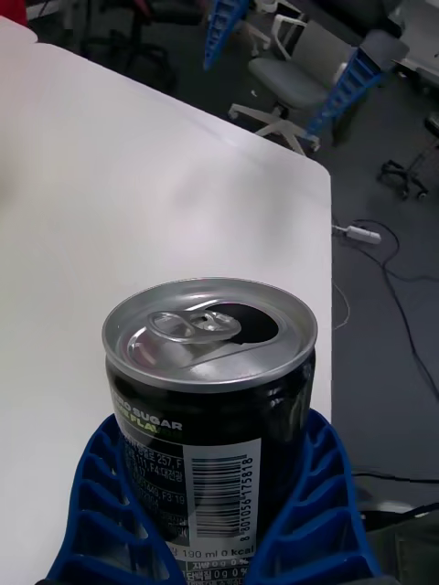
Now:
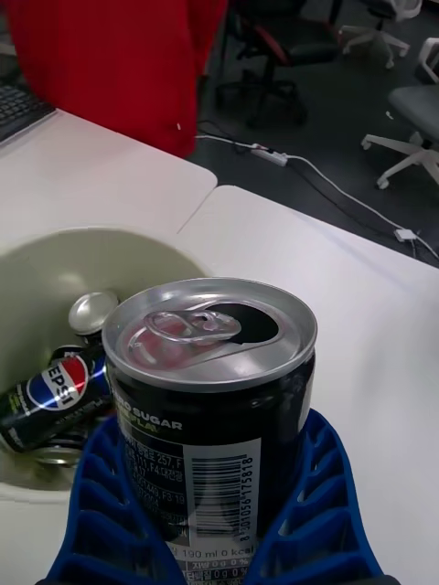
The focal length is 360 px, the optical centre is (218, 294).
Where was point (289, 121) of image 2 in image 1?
[160, 85]
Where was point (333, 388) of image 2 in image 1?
[146, 202]
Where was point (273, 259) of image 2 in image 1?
[95, 105]
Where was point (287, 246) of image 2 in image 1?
[112, 99]
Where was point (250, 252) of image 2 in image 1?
[68, 96]
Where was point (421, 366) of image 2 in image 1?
[236, 196]
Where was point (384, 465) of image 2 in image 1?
[192, 258]
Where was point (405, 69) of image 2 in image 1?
[268, 58]
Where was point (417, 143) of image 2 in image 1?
[276, 114]
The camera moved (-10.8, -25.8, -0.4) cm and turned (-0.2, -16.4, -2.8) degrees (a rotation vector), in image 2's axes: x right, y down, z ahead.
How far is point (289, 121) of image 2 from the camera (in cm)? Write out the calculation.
In image 1: (160, 85)
Lens distortion: small
With the camera's turn undone = (160, 85) rotated by (0.2, 16.4, 2.8) degrees = (274, 83)
Disparity in y = 83 - 121 = -38 px
Pixels from centre = 83 - 294 = -211 px
Depth = (focal length · move down - pixels from centre · move ahead) / disparity = (360 · (-25.8) - (-211) · (-0.4)) / (-38) = (-9288 - 84.4) / (-38) = -9372.4 / (-38) = 246.6 cm
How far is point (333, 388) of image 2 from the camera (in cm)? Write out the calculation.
In image 1: (146, 202)
Lens distortion: small
With the camera's turn undone = (146, 202) rotated by (0.2, 16.4, 2.8) degrees = (255, 201)
Disparity in y = 201 - 388 = -187 px
Pixels from centre = 201 - 294 = -93 px
Depth = (focal length · move down - pixels from centre · move ahead) / disparity = (360 · (-25.8) - (-93) · (-0.4)) / (-187) = (-9288 - 37.2) / (-187) = -9325.2 / (-187) = 49.9 cm
